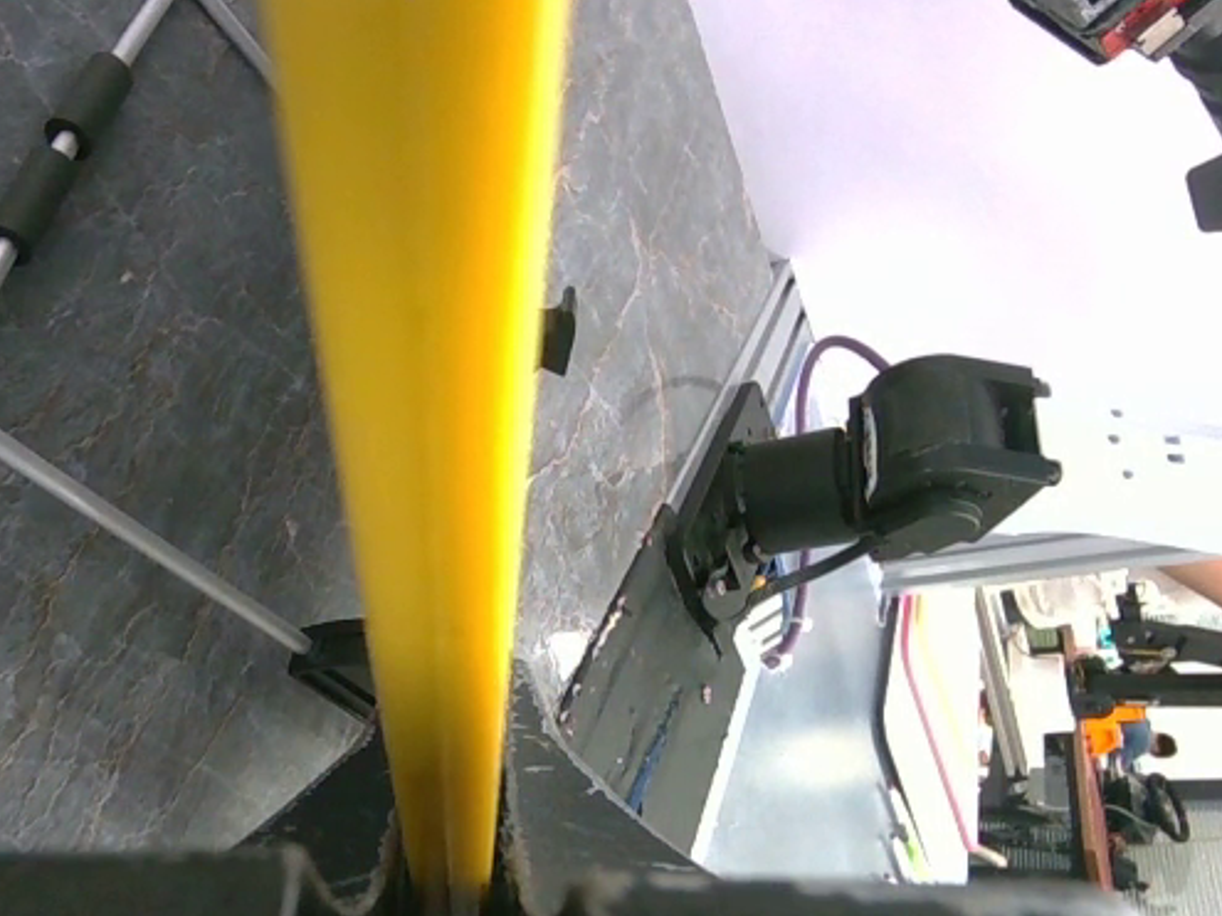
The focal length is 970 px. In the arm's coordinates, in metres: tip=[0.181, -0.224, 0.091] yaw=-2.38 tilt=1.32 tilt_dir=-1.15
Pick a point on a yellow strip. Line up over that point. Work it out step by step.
Yellow strip: pixel (418, 67)
Where the gripper would land: (103, 726)
Error right in the image ~ -0.094 m, after correcting for the viewing angle (in raw pixels, the point is right of the landing spot)
Error up in the image ~ 0.006 m
Image right, in the arm's axes = (cos(yaw), sin(yaw)) = (cos(-2.38), sin(-2.38)) = (-0.724, -0.690)
Image up, in the arm's axes = (-sin(yaw), cos(yaw)) = (0.690, -0.724)
Move = error right * image right + error up * image up = -0.094 * (-0.724, -0.690) + 0.006 * (0.690, -0.724) = (0.072, 0.061) m
Target = tip + move = (0.181, -0.224) + (0.072, 0.061) = (0.253, -0.163) m
Length of the move = sqrt(0.072**2 + 0.061**2) = 0.094 m
Lined up before the move (within 0.02 m)? 0.094 >= 0.02, so no
